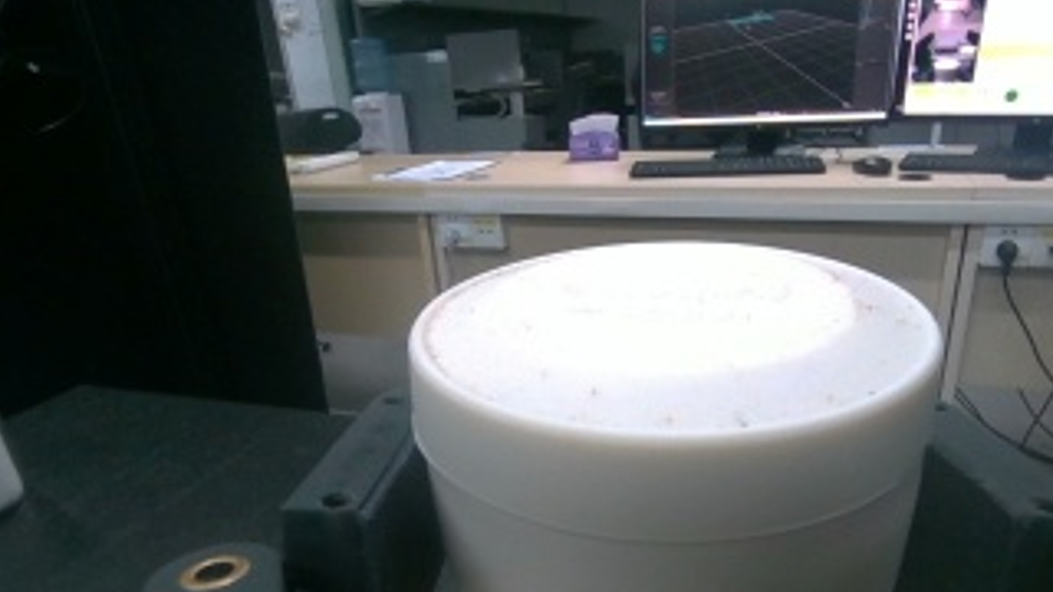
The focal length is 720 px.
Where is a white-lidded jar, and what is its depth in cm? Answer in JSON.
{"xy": [679, 386], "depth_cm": 6.3}
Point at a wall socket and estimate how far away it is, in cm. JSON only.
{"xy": [1038, 238], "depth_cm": 132.7}
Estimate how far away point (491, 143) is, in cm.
532.9
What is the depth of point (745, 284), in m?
0.084
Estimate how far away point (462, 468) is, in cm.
6.6
